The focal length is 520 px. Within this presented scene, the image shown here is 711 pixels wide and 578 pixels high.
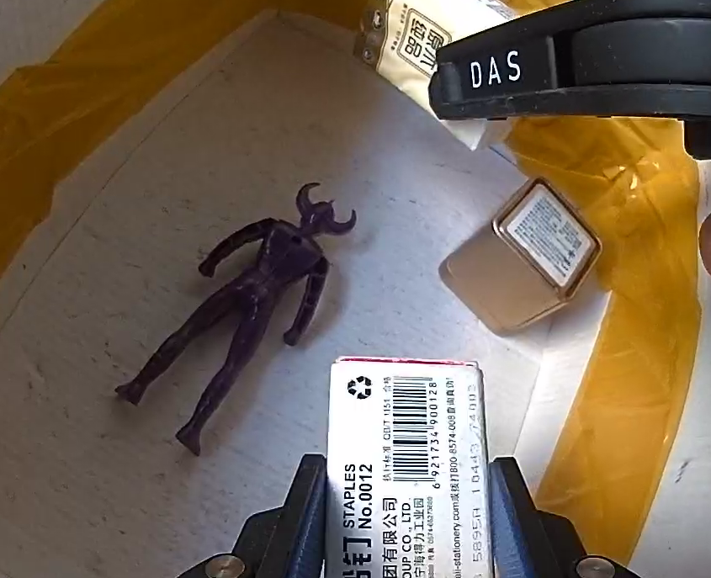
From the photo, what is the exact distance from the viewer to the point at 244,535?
88 mm

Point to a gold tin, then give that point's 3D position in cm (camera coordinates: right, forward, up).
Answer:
[522, 259], at (6.6, 19.8, 1.2)

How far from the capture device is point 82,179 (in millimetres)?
179

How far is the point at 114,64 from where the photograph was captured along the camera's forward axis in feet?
0.52

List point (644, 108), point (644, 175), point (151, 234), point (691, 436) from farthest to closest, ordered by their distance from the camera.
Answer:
1. point (644, 175)
2. point (151, 234)
3. point (691, 436)
4. point (644, 108)

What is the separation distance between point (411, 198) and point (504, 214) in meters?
0.06

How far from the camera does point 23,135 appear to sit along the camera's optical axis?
5.13 inches

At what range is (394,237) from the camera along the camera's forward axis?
0.786 feet

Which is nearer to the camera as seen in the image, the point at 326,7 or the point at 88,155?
the point at 88,155

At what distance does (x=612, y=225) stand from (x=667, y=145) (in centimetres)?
5.3

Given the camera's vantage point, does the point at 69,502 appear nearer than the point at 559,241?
Yes

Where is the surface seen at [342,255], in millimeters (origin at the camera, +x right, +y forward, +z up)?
(-6, 227, 15)

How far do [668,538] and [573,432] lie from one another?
76mm

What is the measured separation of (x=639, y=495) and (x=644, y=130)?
17.9 cm

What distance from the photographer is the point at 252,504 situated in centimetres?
17.6

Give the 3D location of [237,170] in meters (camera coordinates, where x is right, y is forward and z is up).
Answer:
(-0.053, 0.224, 0.053)

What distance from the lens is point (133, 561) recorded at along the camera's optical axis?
15.3 cm

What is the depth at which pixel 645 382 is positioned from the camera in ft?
0.56
